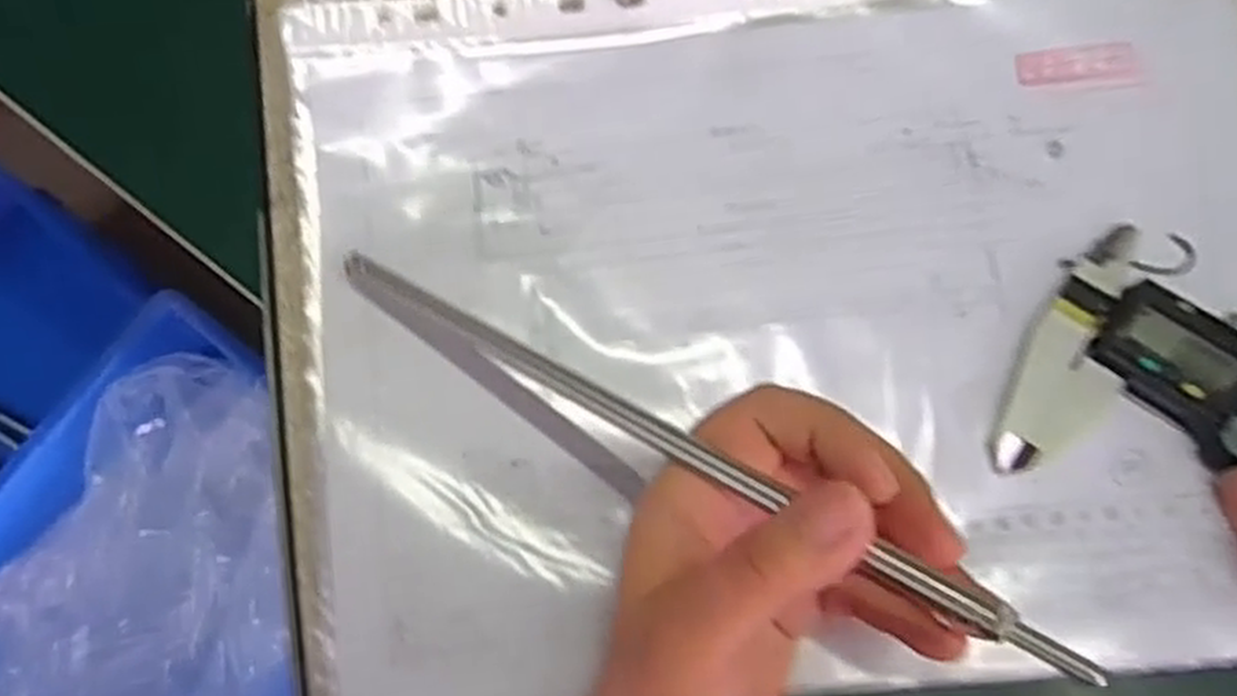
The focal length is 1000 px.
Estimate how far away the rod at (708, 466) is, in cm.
26.7
